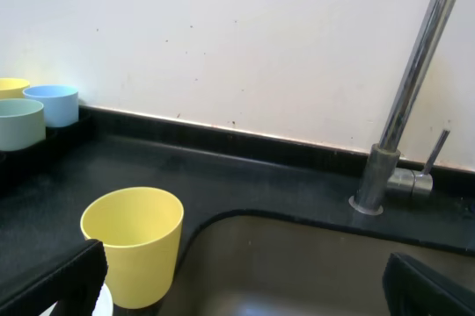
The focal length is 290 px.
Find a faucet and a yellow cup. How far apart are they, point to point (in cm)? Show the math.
Faucet: pixel (411, 183), depth ~ 37.8 cm
Yellow cup: pixel (134, 218), depth ~ 26.5 cm
Difference across the image ~ 32.2 cm
Depth difference = 37.8 - 26.5 = 11.3 cm
Total distance = sqrt(difference across the image**2 + depth difference**2) = sqrt(32.2**2 + 11.3**2) = 34.1 cm
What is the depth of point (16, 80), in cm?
50.3
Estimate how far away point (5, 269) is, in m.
0.27
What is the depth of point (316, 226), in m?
0.38
